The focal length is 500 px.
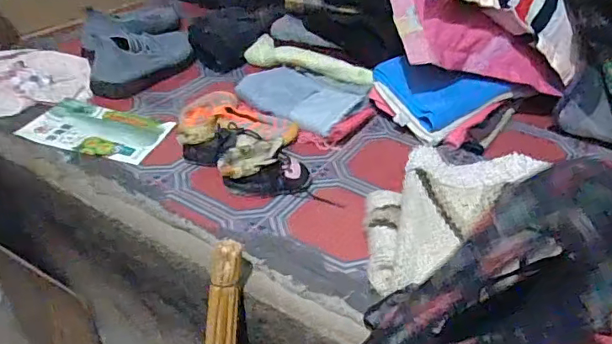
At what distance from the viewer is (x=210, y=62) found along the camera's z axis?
102.5cm

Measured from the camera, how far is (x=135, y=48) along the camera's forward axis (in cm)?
94.8

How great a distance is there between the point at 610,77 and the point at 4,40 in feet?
3.735

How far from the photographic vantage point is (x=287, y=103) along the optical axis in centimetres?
84.8

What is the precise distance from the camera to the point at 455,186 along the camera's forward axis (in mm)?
644

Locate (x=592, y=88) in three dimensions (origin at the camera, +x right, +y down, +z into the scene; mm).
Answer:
(473, -137, 814)

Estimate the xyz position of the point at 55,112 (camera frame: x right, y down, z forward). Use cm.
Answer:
(-40.7, -9.6, 83.6)

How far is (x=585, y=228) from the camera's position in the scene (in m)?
0.254

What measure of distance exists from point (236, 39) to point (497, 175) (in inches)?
25.00

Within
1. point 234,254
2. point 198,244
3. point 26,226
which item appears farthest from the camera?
point 26,226

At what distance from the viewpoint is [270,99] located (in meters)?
0.865

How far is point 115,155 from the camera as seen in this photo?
75.1 centimetres

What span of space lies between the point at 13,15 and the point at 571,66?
3.539 feet

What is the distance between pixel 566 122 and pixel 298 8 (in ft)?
1.759

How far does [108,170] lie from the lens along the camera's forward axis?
723 mm

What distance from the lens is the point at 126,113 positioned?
0.858 m

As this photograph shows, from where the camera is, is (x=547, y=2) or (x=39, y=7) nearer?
(x=547, y=2)

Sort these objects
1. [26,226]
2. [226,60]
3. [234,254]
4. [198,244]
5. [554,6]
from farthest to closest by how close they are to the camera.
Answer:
[226,60], [26,226], [554,6], [198,244], [234,254]

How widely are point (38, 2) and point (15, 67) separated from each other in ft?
0.815

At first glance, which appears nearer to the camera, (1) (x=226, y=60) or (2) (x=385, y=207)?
(2) (x=385, y=207)

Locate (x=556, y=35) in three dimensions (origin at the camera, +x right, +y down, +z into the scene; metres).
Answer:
(0.402, -0.219, 0.798)

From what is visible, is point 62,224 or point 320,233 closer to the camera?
point 320,233

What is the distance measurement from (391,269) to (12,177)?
2.045 feet
